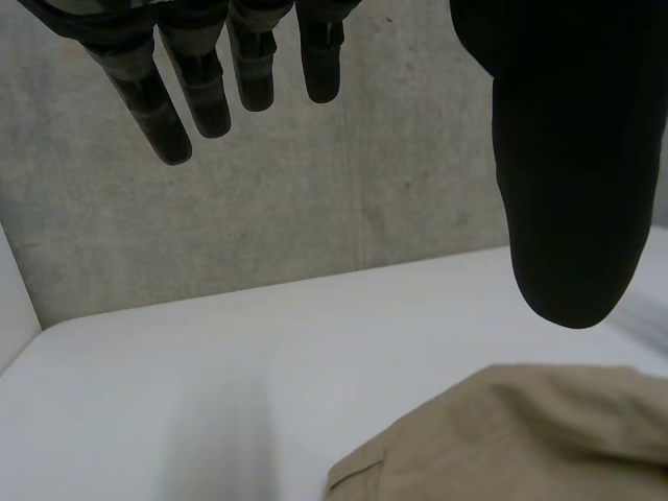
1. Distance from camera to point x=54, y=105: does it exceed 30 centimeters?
Yes
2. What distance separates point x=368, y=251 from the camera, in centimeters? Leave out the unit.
78.5
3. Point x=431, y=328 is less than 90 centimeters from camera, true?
Yes
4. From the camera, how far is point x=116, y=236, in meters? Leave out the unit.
0.678
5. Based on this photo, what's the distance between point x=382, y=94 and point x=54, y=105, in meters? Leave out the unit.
0.508
